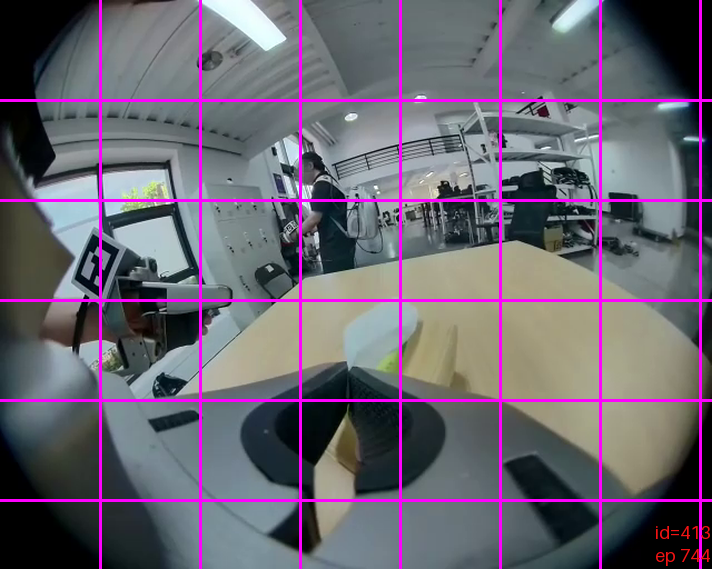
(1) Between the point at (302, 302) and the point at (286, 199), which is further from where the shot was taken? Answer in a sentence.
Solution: From the camera's viewpoint, the farther of the point at (286, 199) and the point at (302, 302) is the point at (286, 199).
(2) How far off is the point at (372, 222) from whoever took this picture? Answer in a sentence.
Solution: The camera sees the point at (372, 222) at a depth of 1.25 m.
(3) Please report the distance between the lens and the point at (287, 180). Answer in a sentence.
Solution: From the viewpoint of this photo, the point at (287, 180) is 3.37 m away.
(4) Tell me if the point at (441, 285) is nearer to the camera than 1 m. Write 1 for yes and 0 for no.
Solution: 1
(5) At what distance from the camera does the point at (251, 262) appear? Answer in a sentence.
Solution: The z-distance from the camera to the point at (251, 262) is 1.74 m.
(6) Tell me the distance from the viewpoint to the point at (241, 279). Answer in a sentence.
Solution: Along the camera's viewing axis, the point at (241, 279) is 1.59 m out.
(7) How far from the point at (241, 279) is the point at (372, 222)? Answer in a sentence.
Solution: A straight line from the point at (372, 222) to the point at (241, 279) would be 1.44 m long.
